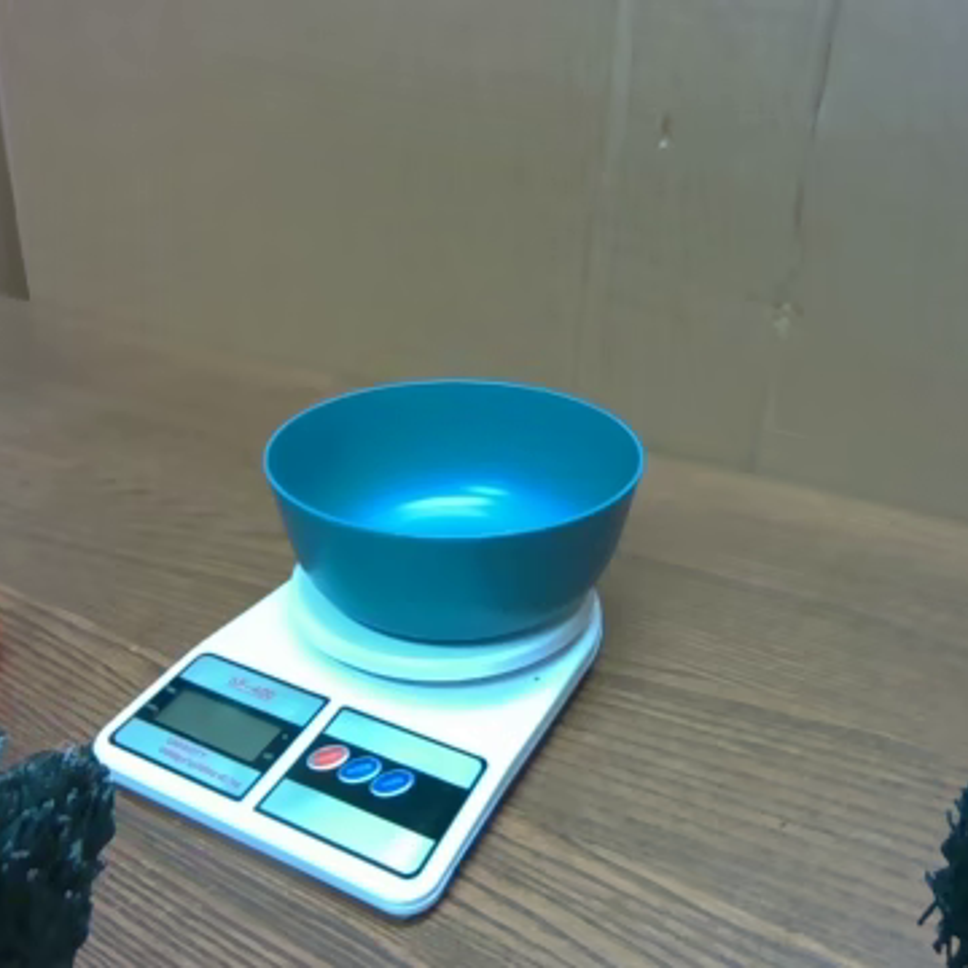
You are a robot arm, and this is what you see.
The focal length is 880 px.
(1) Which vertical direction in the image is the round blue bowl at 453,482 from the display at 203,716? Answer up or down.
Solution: Up.
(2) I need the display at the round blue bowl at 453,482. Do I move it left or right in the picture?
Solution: Right.
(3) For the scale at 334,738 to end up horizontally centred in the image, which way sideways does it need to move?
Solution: Right.
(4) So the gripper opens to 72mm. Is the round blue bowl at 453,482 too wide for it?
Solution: Yes.
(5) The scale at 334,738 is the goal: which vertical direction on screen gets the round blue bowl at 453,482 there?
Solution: Down.
